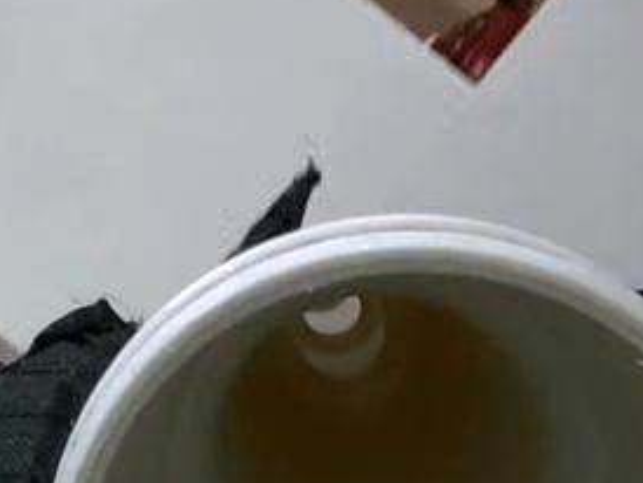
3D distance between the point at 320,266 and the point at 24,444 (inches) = 1
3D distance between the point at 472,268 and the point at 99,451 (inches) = 1
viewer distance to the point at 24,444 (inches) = 3
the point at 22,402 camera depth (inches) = 3
